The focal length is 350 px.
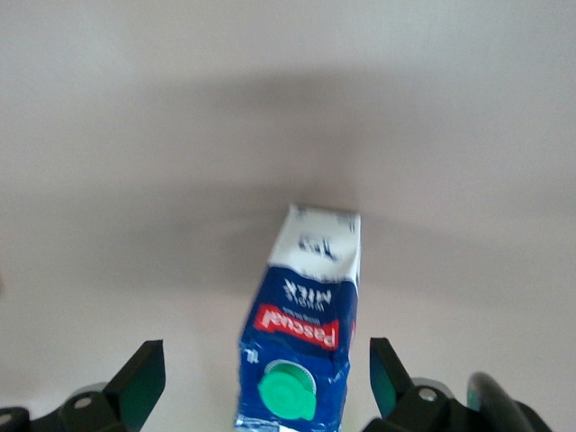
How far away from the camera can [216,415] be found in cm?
55.6

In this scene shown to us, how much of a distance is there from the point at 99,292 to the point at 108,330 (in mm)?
72

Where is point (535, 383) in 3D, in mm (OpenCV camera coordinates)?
(302, 205, 425)

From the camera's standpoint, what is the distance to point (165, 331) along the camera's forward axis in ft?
1.621

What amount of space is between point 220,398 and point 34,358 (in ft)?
1.054

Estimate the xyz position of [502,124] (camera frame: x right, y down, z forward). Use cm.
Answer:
(19.1, -8.4, 31.1)

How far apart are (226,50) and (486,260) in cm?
33.9

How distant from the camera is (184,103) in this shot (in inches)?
13.85

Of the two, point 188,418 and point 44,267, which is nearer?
point 44,267

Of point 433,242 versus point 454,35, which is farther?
point 433,242

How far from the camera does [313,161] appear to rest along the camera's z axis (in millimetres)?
355

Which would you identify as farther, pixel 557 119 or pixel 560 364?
pixel 560 364

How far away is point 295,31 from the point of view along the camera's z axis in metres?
0.307

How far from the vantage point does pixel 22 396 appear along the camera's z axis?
0.626 metres

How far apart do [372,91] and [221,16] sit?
5.98 inches

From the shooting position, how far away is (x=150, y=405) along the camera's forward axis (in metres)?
0.133

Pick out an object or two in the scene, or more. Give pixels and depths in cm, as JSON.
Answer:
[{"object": "carton", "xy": [301, 342], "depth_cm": 22.6}]

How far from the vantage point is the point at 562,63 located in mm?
285
